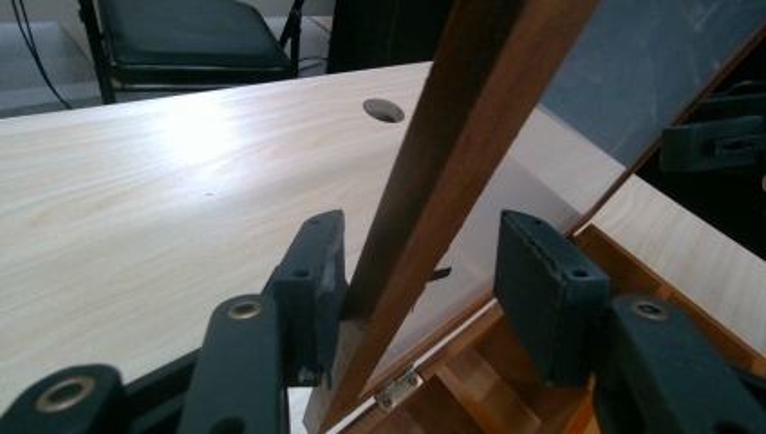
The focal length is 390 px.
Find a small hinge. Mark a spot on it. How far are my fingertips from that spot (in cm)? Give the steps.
Where the fingertips would meet: at (416, 243), depth ≈ 11.4 cm
Small hinge: at (398, 391), depth ≈ 17.3 cm
Ahead = object depth − fingertip depth = 17.3 − 11.4 = 5.9 cm
Right of the fingertips ≈ -0.3 cm
Down from the fingertips ≈ 7.0 cm
Total distance = √(ahead² + right² + down²) = √(5.9² + (-0.3)² + 7.0²) = 9.2 cm
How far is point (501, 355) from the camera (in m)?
0.25
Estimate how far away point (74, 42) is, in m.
1.36
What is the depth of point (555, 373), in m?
0.07
